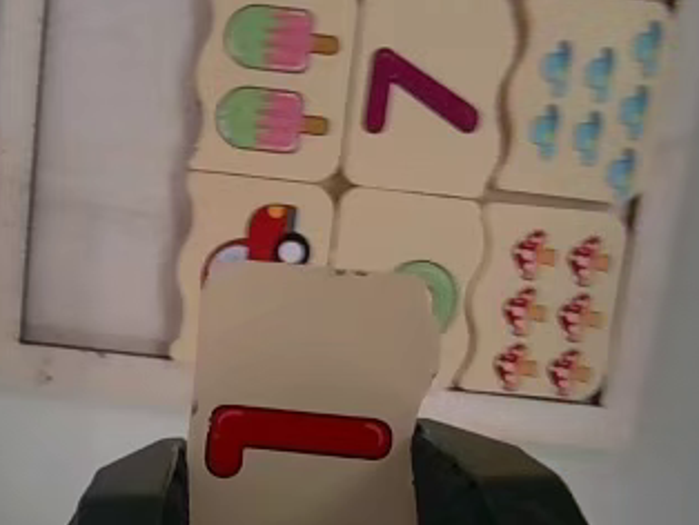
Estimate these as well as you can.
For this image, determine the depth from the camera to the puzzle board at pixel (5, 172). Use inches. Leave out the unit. 6.1
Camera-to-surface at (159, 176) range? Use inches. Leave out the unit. 6.3
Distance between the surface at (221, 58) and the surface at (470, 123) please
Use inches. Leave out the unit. 1.8
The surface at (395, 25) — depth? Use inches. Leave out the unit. 6.5
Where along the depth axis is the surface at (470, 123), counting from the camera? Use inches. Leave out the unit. 6.6
